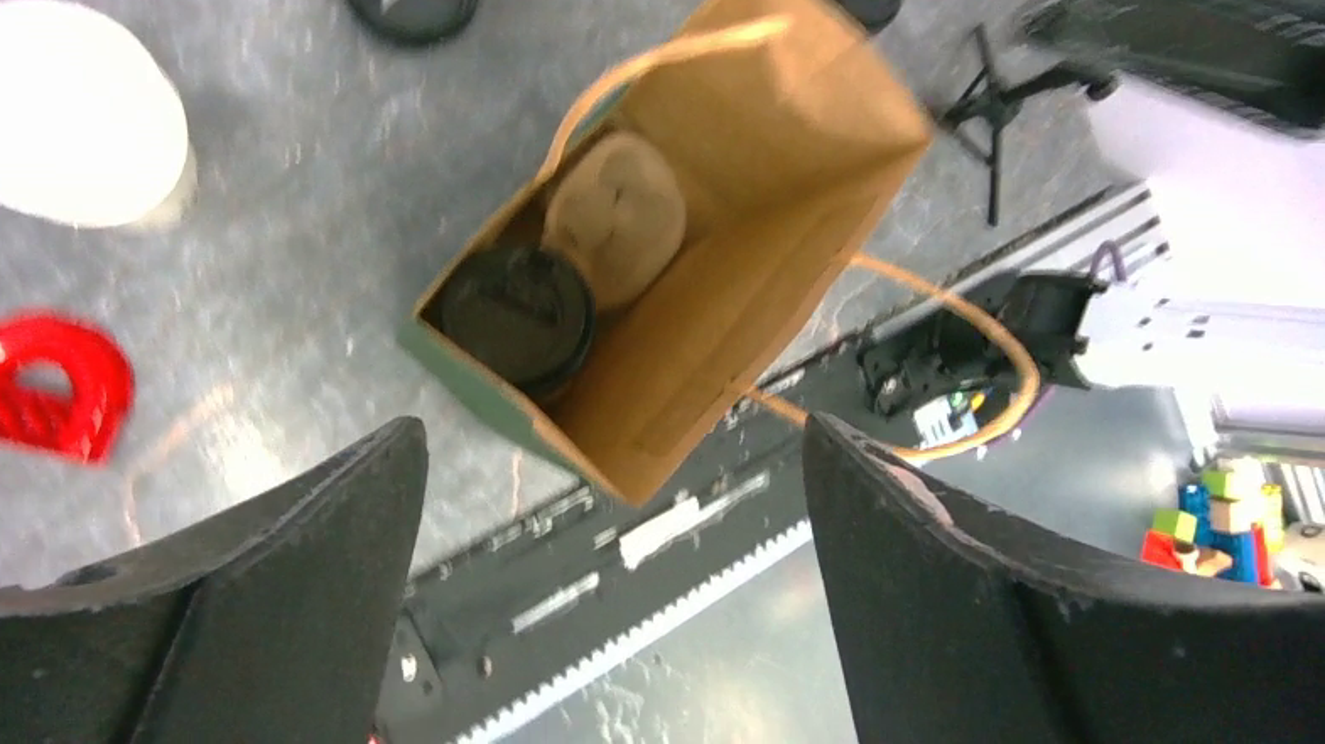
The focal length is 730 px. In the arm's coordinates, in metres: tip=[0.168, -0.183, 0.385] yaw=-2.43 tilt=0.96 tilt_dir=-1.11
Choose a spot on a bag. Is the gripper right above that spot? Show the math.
Bag: at (770, 103)
Spot straight below the gripper: (434, 388)
Offset right in the picture ≈ 0.146 m
Offset up in the picture ≈ 0.145 m
Picture right, in the arm's axes = (cos(yaw), sin(yaw)) = (cos(-2.43), sin(-2.43)) = (-0.757, -0.653)
Picture up, in the arm's axes = (-sin(yaw), cos(yaw)) = (0.653, -0.757)
Move = offset right × picture right + offset up × picture up = 0.146 × (-0.757, -0.653) + 0.145 × (0.653, -0.757) = (-0.016, -0.205) m
Target = tip + move = (0.168, -0.183) + (-0.016, -0.205) = (0.152, -0.388) m
Length of the move = √((-0.016)² + (-0.205)²) = 0.206 m
Lined up (within 0.02 m)? 0.206 ≥ 0.02, so no
